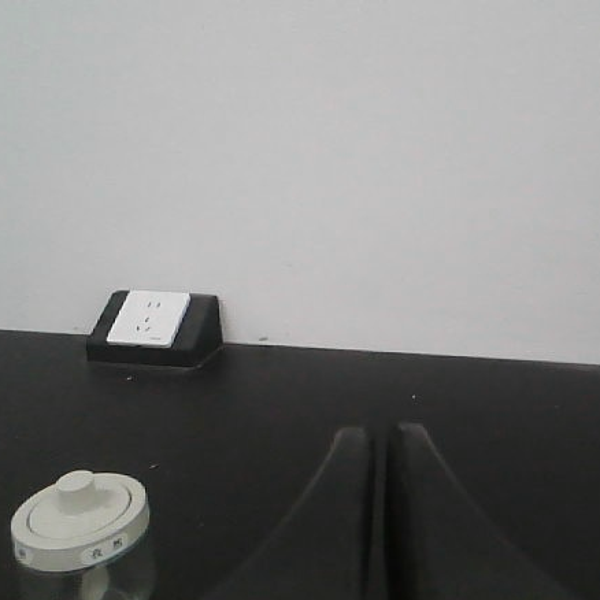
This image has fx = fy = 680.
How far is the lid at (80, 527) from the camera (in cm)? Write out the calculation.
Actual span ≈ 6.0 cm
Edge pixels: (69, 473), (88, 566)
Span in the image = sqrt((88 - 69)^2 + (566 - 473)^2) = 95 px
Distance = focal length * actual span / span in the image = 680 * 6.0 / 95 = 42.9 cm
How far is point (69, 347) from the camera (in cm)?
92.7
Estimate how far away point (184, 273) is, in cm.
92.2
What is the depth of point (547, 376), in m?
0.836
